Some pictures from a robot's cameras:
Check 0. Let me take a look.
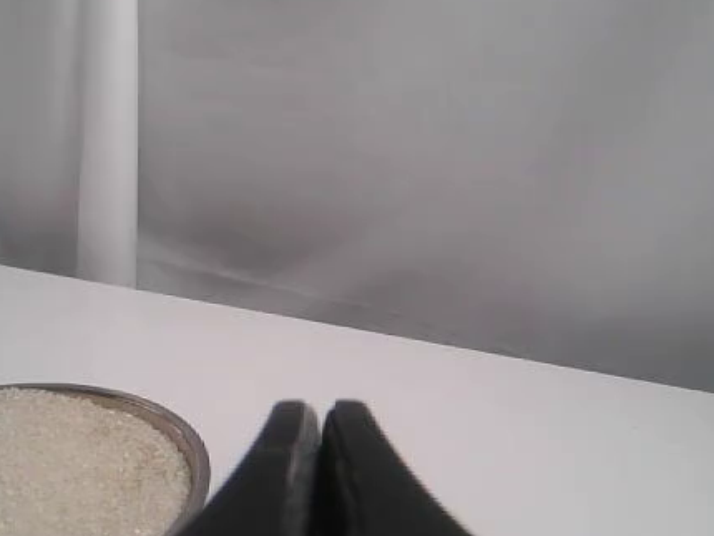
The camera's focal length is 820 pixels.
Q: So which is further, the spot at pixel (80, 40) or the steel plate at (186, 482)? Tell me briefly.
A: My answer is the spot at pixel (80, 40).
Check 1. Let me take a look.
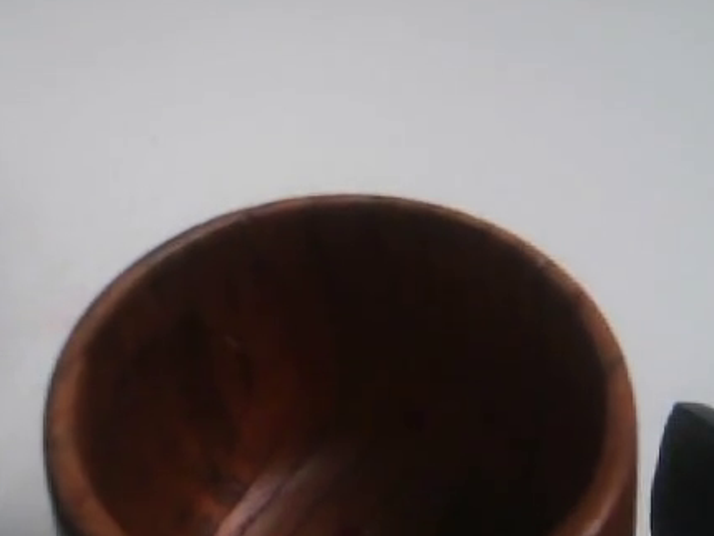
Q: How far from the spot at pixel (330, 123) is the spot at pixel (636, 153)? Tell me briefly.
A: About 0.102 m apart.
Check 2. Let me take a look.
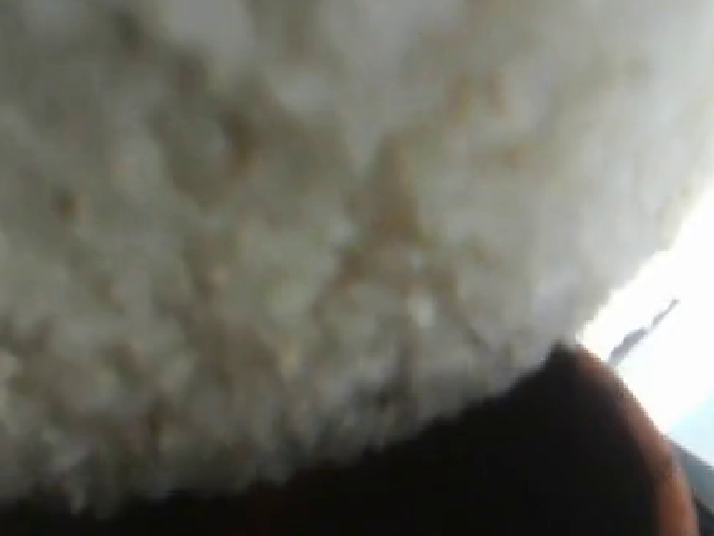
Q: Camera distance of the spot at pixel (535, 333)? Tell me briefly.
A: Maybe 0.096 m.
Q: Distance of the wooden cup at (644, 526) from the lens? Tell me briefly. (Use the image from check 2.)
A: I'd estimate 0.086 m.
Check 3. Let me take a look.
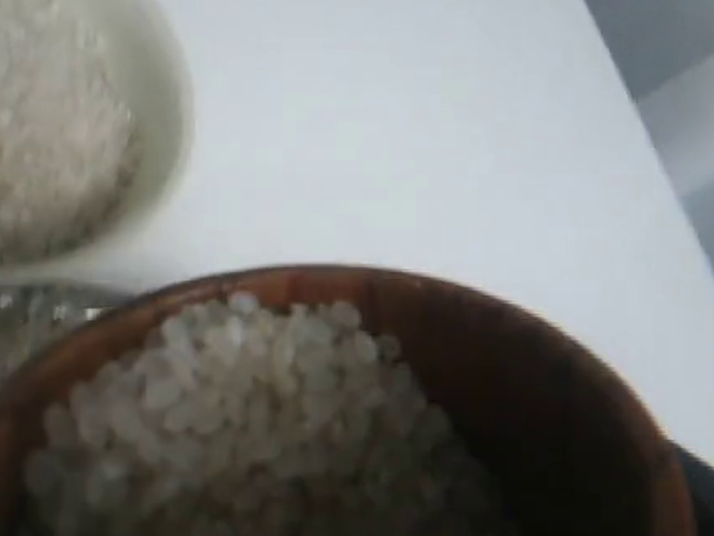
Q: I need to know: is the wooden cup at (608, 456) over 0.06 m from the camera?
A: Yep.
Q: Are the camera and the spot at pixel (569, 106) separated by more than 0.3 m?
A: Yep.
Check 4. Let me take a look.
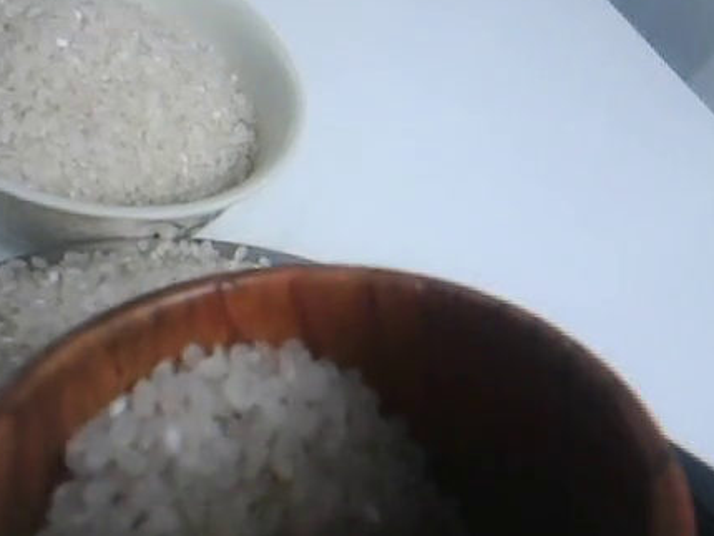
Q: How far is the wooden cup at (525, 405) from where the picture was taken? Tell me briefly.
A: 0.108 m.
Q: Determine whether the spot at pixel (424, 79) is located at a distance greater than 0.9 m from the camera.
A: Nope.
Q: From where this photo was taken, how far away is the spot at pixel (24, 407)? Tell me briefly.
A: Its depth is about 0.089 m.
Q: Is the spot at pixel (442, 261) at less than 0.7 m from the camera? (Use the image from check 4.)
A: Yep.
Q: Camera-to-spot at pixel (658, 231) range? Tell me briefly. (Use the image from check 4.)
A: Its depth is about 0.394 m.
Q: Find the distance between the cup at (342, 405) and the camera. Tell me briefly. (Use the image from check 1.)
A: The depth is 0.140 m.
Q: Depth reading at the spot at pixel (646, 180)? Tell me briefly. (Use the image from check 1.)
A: Somewhere near 0.261 m.
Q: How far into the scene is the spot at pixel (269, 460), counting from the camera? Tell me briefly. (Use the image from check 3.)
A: Estimated at 0.100 m.
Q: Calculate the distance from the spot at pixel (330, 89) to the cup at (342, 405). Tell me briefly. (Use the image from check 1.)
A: roughly 0.191 m
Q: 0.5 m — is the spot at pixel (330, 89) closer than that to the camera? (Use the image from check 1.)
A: Yep.
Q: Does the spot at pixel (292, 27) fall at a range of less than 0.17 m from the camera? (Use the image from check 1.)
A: Nope.
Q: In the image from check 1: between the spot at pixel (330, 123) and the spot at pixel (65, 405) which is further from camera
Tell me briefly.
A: The spot at pixel (330, 123) is more distant.
